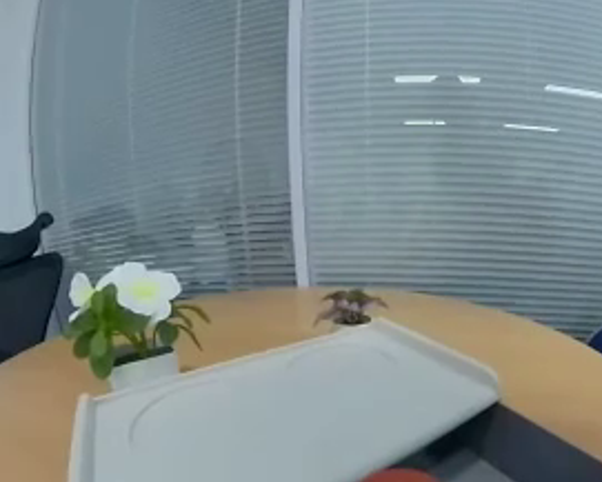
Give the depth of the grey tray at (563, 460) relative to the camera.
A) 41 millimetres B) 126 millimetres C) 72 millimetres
B
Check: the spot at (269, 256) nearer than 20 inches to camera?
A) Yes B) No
B
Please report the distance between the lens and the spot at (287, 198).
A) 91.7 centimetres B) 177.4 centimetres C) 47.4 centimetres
A
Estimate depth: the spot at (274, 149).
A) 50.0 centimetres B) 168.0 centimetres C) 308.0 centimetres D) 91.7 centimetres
D
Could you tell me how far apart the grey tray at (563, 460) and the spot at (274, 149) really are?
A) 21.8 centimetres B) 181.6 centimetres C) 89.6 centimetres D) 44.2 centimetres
C
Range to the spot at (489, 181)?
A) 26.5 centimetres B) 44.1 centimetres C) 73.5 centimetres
C
